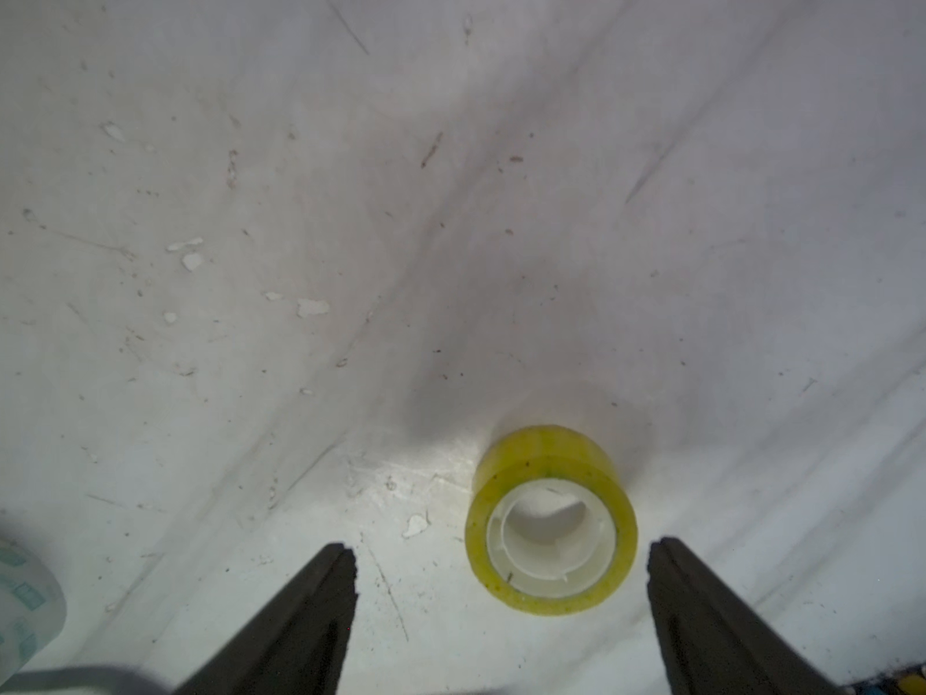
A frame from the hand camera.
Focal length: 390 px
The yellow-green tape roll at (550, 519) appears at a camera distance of 12.4 cm.
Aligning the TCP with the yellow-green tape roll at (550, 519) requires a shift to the right.
